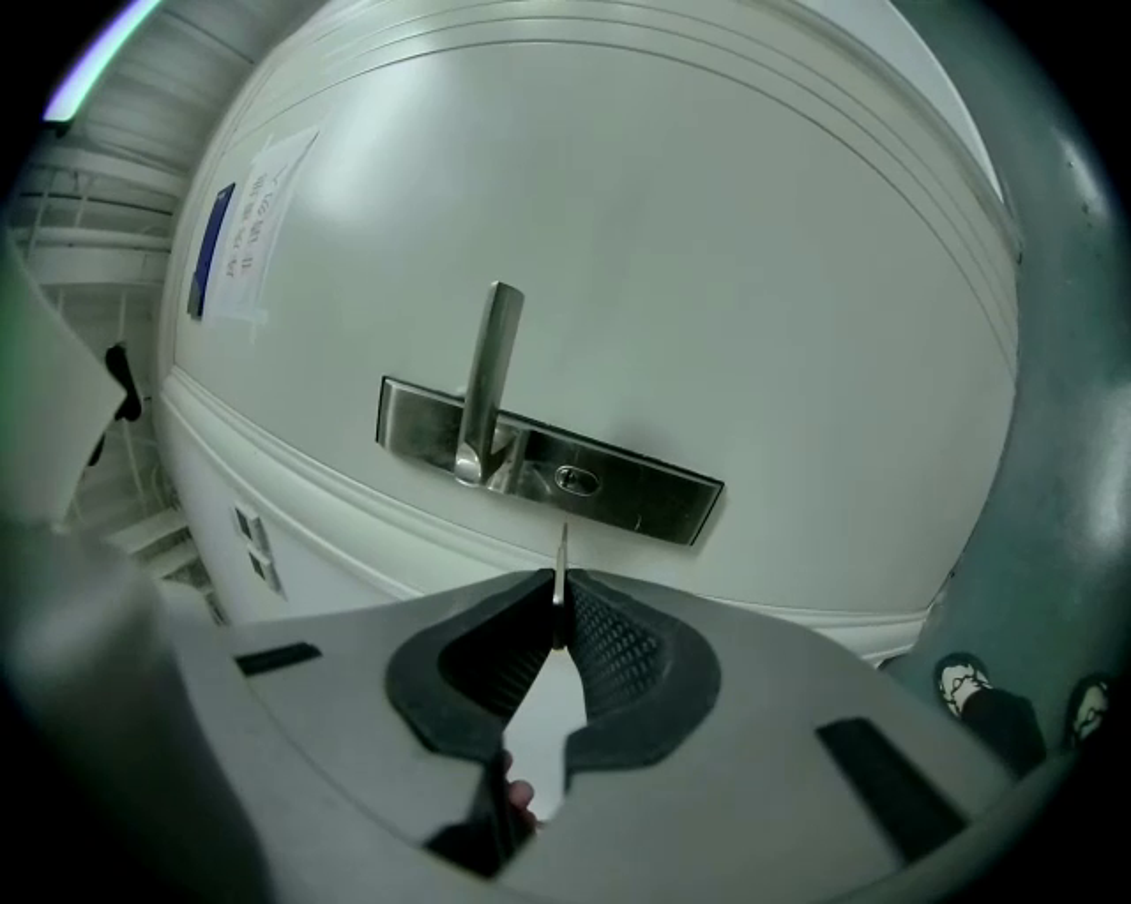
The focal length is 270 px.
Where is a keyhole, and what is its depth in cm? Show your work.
Pixel: (576, 475)
Edge pixels: (556, 474), (598, 488)
Apparent span = sqrt((598 - 556)^2 + (488 - 474)^2) = 44 px
Physical span: about 3.7 cm
Depth = focal length * physical span / apparent span = 270 * 3.7 / 44 = 22.7 cm
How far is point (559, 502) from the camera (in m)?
0.225
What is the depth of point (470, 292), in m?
0.195
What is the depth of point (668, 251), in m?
0.173
